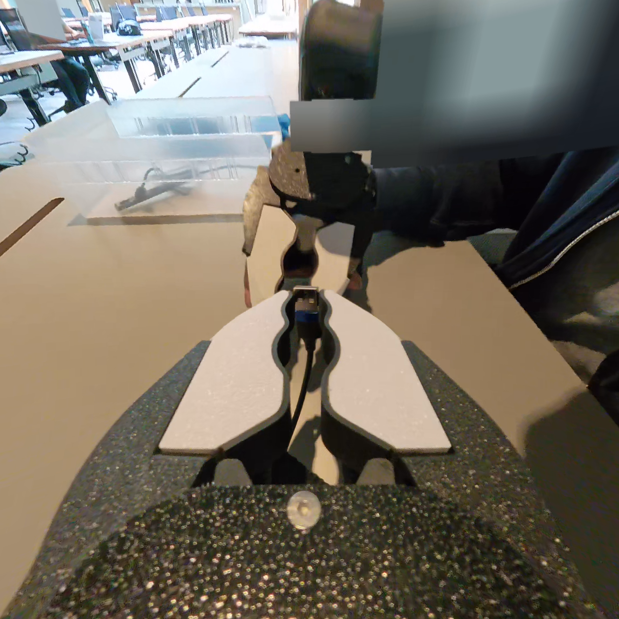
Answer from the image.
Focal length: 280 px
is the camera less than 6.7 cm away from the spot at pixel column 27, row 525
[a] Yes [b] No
[b] No
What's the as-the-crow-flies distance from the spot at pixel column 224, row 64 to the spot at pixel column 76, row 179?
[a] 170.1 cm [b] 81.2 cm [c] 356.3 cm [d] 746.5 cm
[a] 170.1 cm
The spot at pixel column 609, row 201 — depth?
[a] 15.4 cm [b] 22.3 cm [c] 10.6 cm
[b] 22.3 cm
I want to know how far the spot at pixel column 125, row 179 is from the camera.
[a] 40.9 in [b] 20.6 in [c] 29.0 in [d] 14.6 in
[d] 14.6 in
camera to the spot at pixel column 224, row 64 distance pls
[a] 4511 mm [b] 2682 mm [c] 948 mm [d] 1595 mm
[d] 1595 mm
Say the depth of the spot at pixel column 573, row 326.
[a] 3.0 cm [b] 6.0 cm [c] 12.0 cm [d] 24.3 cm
[d] 24.3 cm
